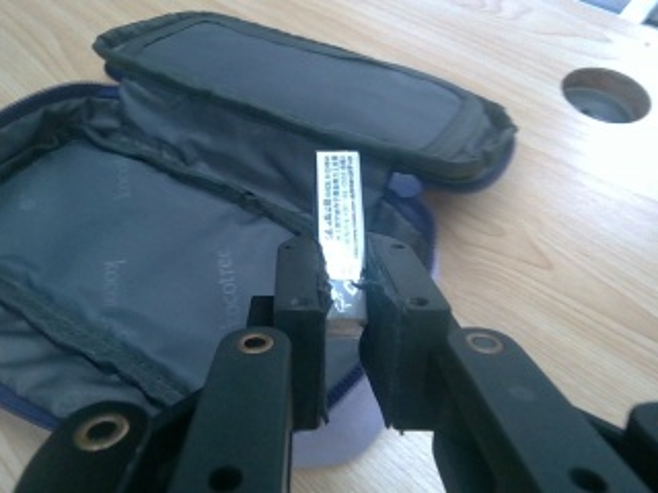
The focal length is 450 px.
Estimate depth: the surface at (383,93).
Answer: 221 millimetres
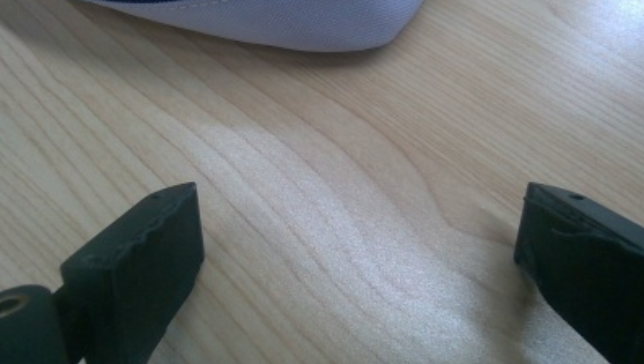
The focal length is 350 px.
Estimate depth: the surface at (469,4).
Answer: 146 millimetres
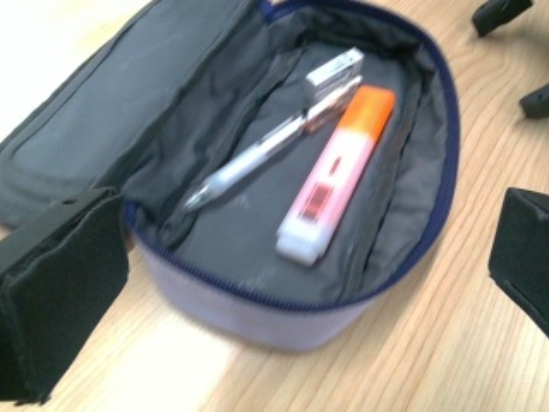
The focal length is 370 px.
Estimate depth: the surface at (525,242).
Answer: 75 millimetres
